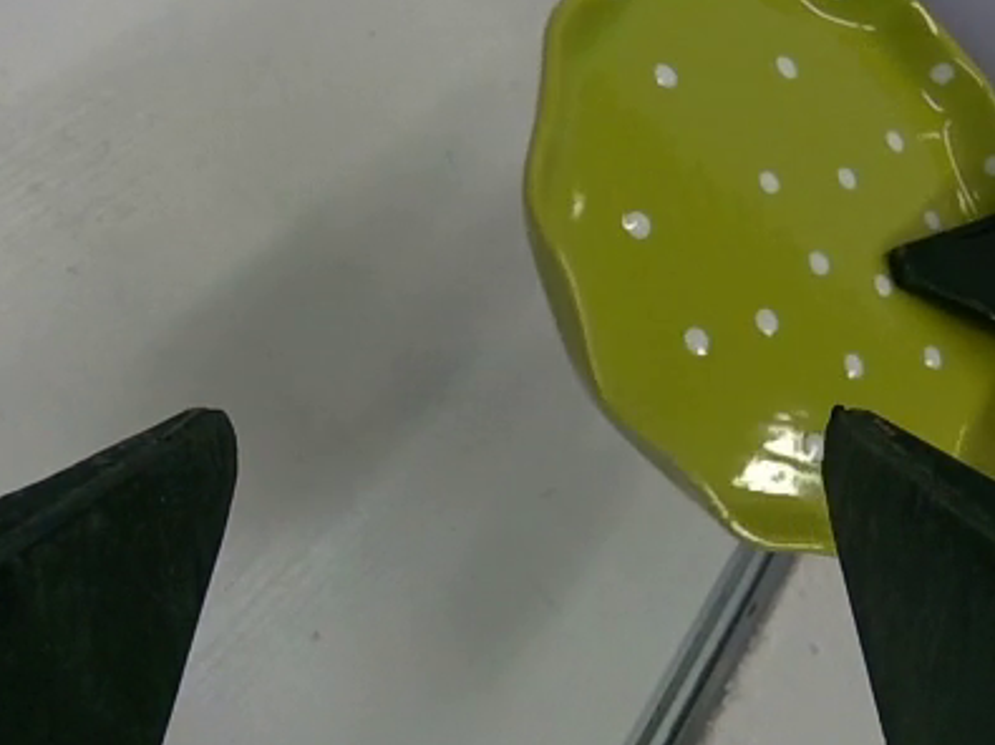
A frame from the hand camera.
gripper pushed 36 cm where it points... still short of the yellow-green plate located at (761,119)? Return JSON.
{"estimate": false}

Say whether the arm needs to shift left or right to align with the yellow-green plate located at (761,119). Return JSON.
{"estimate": "right"}

